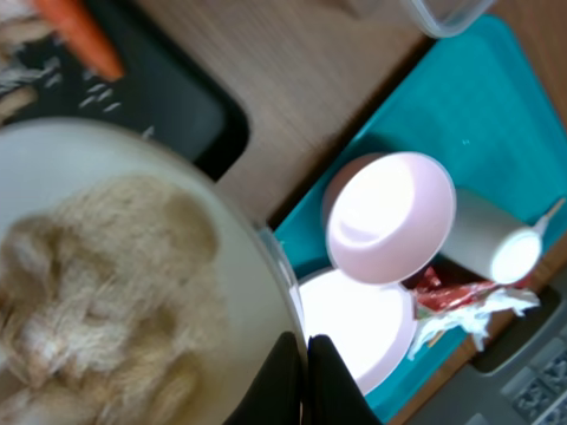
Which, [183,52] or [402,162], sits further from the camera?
[402,162]

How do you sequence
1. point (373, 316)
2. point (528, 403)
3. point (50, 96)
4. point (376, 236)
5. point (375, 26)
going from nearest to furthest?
point (50, 96)
point (375, 26)
point (376, 236)
point (373, 316)
point (528, 403)

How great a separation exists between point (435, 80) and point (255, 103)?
160 millimetres

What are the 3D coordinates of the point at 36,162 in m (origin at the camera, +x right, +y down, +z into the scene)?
(-0.069, -0.014, 0.111)

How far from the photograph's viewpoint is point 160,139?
11.01 inches

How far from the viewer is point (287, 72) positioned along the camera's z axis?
29.1cm

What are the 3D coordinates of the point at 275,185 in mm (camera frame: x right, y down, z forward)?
(-6, -22, 324)

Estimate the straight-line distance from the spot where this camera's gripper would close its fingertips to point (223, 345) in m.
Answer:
0.038

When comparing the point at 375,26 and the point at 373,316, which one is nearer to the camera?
the point at 375,26

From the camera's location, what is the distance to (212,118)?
0.285 metres

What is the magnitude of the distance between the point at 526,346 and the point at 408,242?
277mm

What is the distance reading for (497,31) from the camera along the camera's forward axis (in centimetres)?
32.2

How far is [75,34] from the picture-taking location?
0.745ft

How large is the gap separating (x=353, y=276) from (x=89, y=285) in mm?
244

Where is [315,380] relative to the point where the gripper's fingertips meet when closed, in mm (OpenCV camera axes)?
(1, -4, -27)

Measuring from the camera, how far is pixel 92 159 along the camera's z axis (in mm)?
114

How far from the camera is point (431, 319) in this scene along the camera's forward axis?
39.3 cm

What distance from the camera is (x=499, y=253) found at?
1.024 ft

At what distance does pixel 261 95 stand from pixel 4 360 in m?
0.227

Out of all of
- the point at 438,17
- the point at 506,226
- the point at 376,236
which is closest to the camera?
the point at 438,17

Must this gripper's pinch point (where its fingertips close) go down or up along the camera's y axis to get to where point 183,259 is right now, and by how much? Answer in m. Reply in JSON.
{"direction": "up", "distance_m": 0.019}

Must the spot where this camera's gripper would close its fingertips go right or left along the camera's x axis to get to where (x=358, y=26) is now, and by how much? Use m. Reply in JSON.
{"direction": "right", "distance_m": 0.054}

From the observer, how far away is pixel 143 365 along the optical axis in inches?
4.98

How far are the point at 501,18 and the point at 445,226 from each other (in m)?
0.190

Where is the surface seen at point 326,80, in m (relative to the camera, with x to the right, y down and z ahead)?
(0.034, -0.104, 0.302)

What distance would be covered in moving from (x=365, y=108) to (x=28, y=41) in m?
0.237

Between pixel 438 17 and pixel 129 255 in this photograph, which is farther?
pixel 438 17
